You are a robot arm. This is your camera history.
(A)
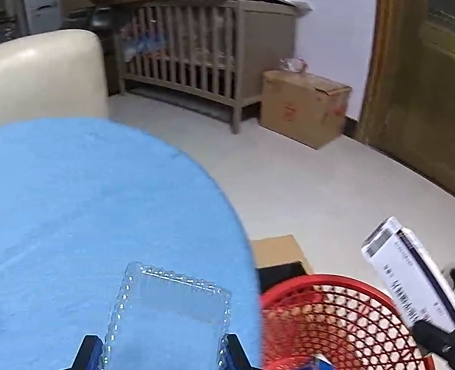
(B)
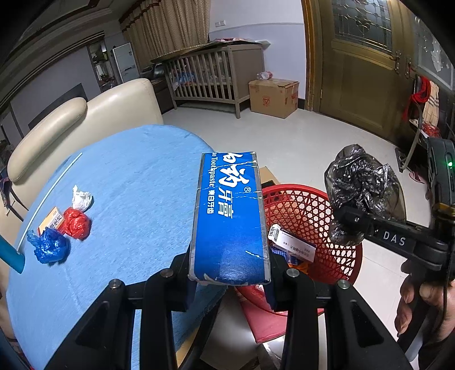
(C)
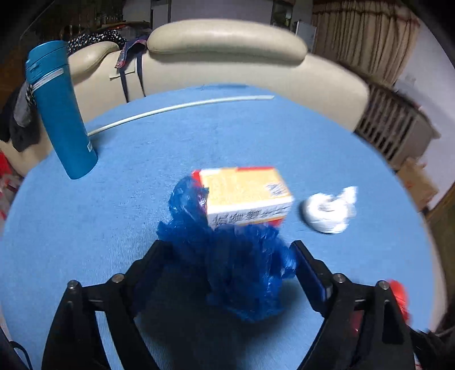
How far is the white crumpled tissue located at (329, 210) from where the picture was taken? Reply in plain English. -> From the viewpoint of this photo, the white crumpled tissue located at (329, 210) is 0.15 metres away.
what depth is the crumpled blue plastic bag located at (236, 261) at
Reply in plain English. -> The depth of the crumpled blue plastic bag located at (236, 261) is 0.10 metres.
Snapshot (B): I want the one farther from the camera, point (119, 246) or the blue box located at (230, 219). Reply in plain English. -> Of the pair point (119, 246) and the blue box located at (230, 219), the one farther out is point (119, 246).
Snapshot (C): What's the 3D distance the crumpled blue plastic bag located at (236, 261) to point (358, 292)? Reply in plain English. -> Point (358, 292) lies at a distance from the crumpled blue plastic bag located at (236, 261) of about 0.07 metres.
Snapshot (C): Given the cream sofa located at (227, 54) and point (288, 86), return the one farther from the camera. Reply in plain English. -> Of the cream sofa located at (227, 54) and point (288, 86), the one farther from the camera is point (288, 86).
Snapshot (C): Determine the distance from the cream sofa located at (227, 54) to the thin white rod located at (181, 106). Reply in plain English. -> The Euclidean distance from the cream sofa located at (227, 54) to the thin white rod located at (181, 106) measures 0.25 metres.
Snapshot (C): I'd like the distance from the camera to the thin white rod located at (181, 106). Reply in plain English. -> The scene depth at the thin white rod located at (181, 106) is 0.36 metres.
